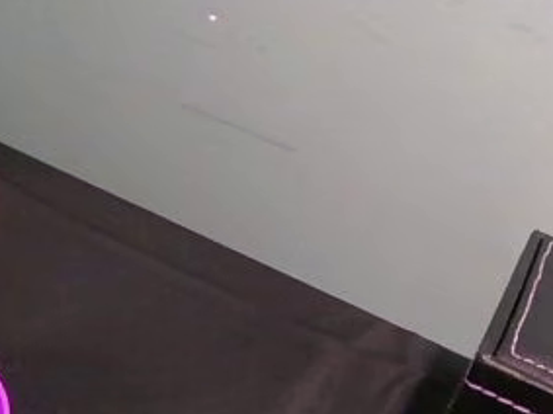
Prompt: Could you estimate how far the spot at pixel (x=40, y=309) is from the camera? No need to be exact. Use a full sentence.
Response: The scene depth at the spot at pixel (x=40, y=309) is 0.35 metres.

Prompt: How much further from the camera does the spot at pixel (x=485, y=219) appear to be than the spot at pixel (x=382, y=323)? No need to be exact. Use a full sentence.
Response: The distance from the camera to the spot at pixel (x=485, y=219) exceeds that to the spot at pixel (x=382, y=323) by 0.26 metres.

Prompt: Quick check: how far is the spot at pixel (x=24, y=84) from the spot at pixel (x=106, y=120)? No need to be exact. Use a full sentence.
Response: The 3D distance between the spot at pixel (x=24, y=84) and the spot at pixel (x=106, y=120) comes to 0.10 metres.

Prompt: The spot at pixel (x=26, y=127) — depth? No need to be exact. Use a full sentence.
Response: In this image, the depth of the spot at pixel (x=26, y=127) is roughly 0.84 metres.

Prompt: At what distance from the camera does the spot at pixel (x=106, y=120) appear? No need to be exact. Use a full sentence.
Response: The distance from the camera to the spot at pixel (x=106, y=120) comes out to 0.80 metres.

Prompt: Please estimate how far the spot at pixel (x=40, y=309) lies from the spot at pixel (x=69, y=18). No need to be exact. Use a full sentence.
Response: Going straight from the spot at pixel (x=40, y=309) to the spot at pixel (x=69, y=18) covers 0.49 metres.

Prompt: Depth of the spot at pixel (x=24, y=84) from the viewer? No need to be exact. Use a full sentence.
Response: The spot at pixel (x=24, y=84) appears at a camera distance of 0.82 metres.

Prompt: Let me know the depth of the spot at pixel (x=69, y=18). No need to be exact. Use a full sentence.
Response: In camera coordinates, the spot at pixel (x=69, y=18) has a depth of 0.78 metres.

